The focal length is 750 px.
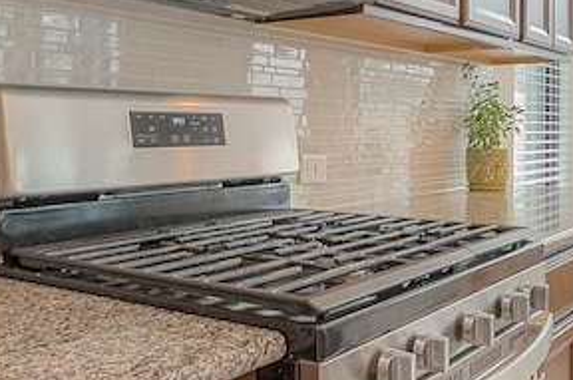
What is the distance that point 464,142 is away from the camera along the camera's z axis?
276 centimetres

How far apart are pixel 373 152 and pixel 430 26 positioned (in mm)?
472

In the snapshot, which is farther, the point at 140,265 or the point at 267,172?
the point at 267,172

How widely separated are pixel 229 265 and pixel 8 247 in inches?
14.4

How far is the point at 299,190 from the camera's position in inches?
75.9

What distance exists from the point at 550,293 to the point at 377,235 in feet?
1.42

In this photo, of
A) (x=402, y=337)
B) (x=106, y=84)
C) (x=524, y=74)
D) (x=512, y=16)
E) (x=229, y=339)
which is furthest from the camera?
(x=524, y=74)

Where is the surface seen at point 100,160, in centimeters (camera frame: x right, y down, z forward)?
(-33, -5, 132)

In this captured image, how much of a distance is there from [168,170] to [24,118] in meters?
0.32

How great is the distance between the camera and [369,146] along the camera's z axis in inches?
86.9

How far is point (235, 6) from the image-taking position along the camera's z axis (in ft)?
5.24

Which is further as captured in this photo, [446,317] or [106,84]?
[106,84]

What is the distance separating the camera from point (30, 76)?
51.3 inches

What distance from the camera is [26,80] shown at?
1298 millimetres

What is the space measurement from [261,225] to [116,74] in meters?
0.41

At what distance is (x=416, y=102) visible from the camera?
96.7 inches

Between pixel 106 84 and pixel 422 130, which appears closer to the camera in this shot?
pixel 106 84

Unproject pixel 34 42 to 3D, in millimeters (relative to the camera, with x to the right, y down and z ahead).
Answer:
(-447, -262, 1310)

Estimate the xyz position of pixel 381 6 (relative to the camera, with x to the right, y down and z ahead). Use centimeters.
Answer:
(21, -41, 166)

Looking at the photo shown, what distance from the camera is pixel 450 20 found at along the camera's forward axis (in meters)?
1.93

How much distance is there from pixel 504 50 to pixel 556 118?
151 centimetres

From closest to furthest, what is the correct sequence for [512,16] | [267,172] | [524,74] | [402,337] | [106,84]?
1. [402,337]
2. [106,84]
3. [267,172]
4. [512,16]
5. [524,74]

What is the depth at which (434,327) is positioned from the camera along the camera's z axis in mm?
1109
